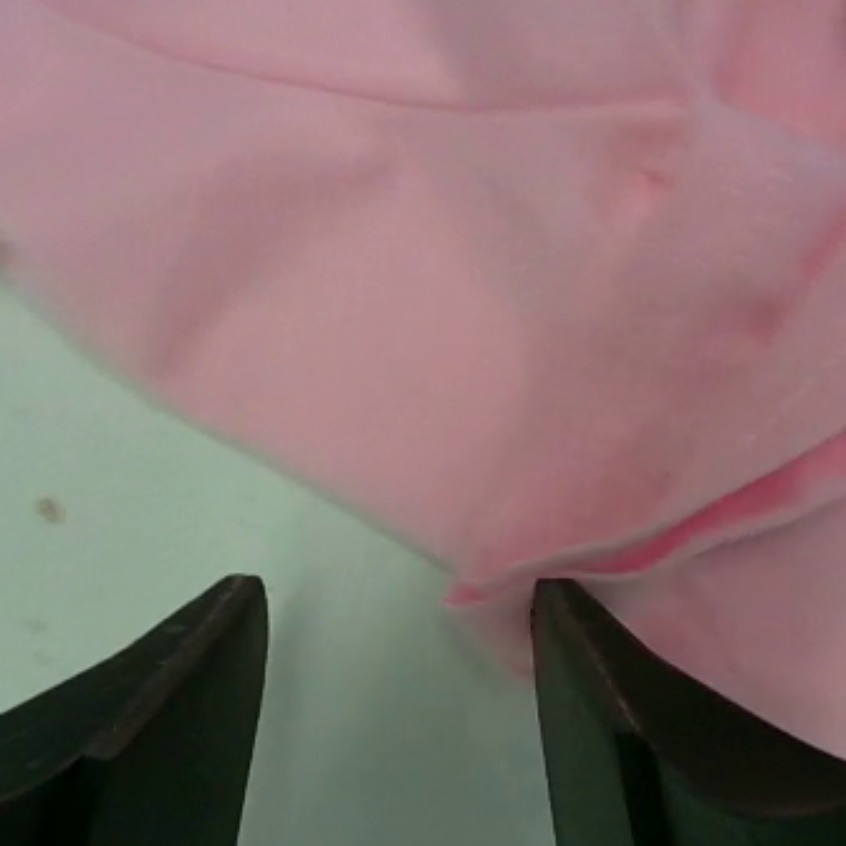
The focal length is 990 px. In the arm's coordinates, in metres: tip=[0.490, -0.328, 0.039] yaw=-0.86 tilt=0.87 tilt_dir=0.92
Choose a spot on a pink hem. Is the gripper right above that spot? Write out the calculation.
Pink hem: at (630, 534)
Spot straight below the gripper: (435, 578)
Offset right in the picture ≈ 0.035 m
Offset up in the picture ≈ 0.010 m
Picture right, in the arm's axes = (cos(yaw), sin(yaw)) = (cos(-0.86), sin(-0.86)) = (0.652, -0.758)
Picture up, in the arm's axes = (-sin(yaw), cos(yaw)) = (0.758, 0.652)
Move = offset right × picture right + offset up × picture up = 0.035 × (0.652, -0.758) + 0.010 × (0.758, 0.652) = (0.030, -0.020) m
Goal = tip + move = (0.490, -0.328) + (0.030, -0.020) = (0.520, -0.348) m
Distance to move = √(0.030² + (-0.020)²) = 0.036 m
Lined up (within 0.02 m)? 0.036 ≥ 0.02, so no
